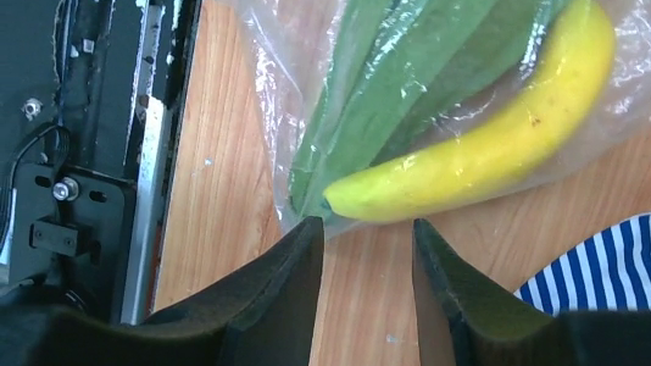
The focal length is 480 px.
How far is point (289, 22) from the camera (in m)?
0.253
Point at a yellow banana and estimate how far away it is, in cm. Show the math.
Location: (467, 168)
Edge pixels: (375, 221), (614, 34)
Size in pixels = sqrt((614 - 375)**2 + (221 - 34)**2) = 303 px
Physical size ~ 13.6 cm
Depth = focal length * physical size / size in pixels = 480 * 13.6 / 303 = 21.5 cm
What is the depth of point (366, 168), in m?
0.209
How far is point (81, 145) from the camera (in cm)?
27.8
